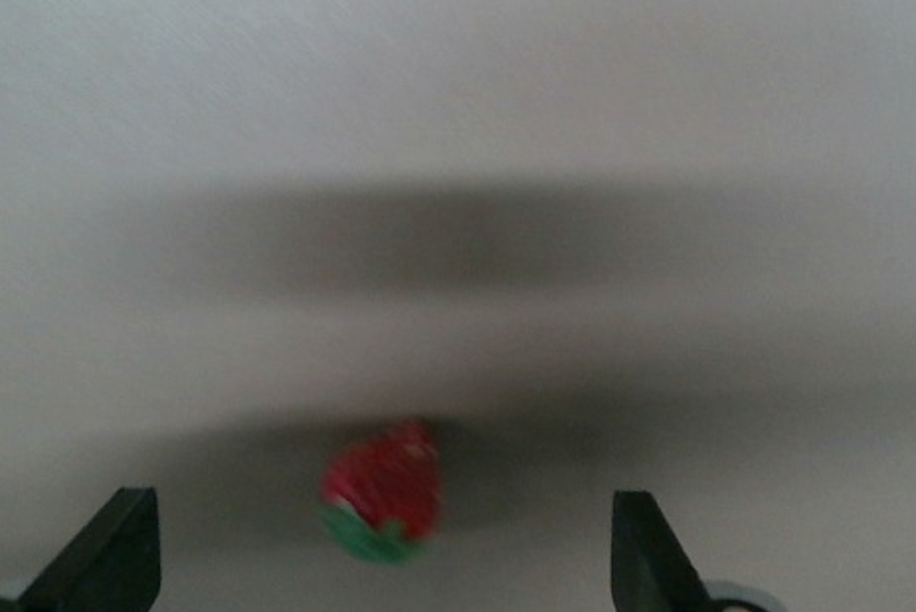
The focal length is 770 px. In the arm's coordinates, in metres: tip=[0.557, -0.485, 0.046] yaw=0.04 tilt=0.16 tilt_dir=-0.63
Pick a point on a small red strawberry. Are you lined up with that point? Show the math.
Small red strawberry: at (382, 486)
Where the gripper would land: (375, 403)
Error right in the image ~ 0.000 m
Error up in the image ~ -0.013 m
Image right, in the arm's axes = (cos(yaw), sin(yaw)) = (cos(0.04), sin(0.04)) = (0.999, 0.040)
Image up, in the arm's axes = (-sin(yaw), cos(yaw)) = (-0.040, 0.999)
Move = error right * image right + error up * image up = 0.000 * (0.999, 0.040) + (-0.013) * (-0.040, 0.999) = (0.001, -0.013) m
Goal = tip + move = (0.557, -0.485) + (0.001, -0.013) = (0.558, -0.498) m
Length of the move = sqrt(0.001**2 + (-0.013)**2) = 0.013 m
Lined up (within 0.02 m)? 0.013 < 0.02, so yes
